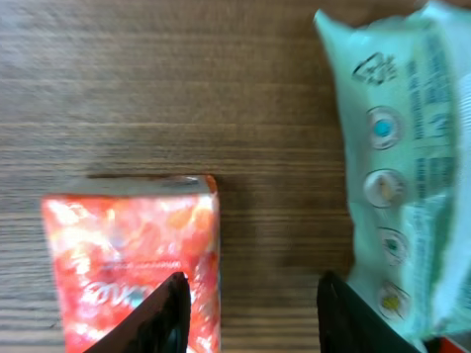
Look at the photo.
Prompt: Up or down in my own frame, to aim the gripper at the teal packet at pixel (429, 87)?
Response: up

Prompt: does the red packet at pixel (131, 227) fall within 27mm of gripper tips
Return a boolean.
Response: false

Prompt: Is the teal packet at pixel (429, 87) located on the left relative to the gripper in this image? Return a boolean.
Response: false

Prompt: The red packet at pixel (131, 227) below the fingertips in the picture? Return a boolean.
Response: false

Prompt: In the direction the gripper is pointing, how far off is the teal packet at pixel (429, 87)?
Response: 22mm

